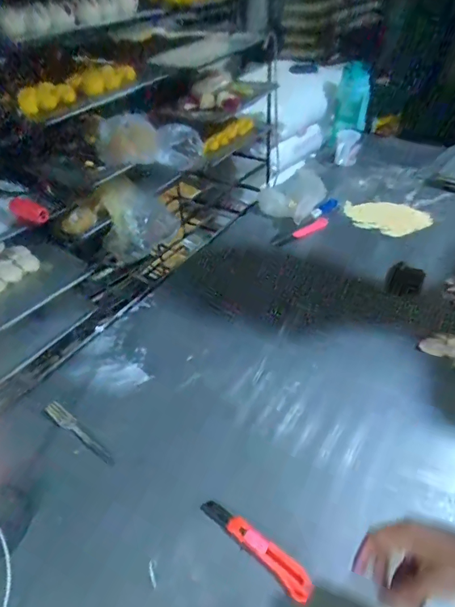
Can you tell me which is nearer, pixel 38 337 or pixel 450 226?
pixel 38 337

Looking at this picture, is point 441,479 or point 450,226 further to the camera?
point 450,226

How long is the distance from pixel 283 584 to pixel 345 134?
123.3 centimetres

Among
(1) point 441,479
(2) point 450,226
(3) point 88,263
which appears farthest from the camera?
(2) point 450,226

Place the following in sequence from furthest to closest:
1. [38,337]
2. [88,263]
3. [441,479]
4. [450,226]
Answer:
[450,226] > [88,263] > [38,337] > [441,479]

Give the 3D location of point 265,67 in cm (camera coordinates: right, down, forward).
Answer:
(10.6, -66.5, 115.8)

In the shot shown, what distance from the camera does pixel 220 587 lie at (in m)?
0.521

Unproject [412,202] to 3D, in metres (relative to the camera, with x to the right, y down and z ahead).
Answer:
(0.517, -0.281, 1.147)

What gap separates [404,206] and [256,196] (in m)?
0.463

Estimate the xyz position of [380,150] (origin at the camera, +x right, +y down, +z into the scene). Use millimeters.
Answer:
(480, -480, 1284)

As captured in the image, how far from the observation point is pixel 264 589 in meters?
0.526

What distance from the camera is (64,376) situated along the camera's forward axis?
0.802m

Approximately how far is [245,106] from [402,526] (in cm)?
106.0

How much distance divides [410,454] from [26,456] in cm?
62.5

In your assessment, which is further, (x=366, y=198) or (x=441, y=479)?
(x=366, y=198)

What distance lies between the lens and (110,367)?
2.677 ft

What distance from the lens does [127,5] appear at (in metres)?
0.722

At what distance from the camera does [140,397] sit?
77.6cm

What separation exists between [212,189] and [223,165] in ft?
0.380

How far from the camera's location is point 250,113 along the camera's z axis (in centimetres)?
115.9

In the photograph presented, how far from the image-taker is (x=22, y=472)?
2.158 feet

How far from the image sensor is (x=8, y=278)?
0.698 m

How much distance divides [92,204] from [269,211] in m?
0.510
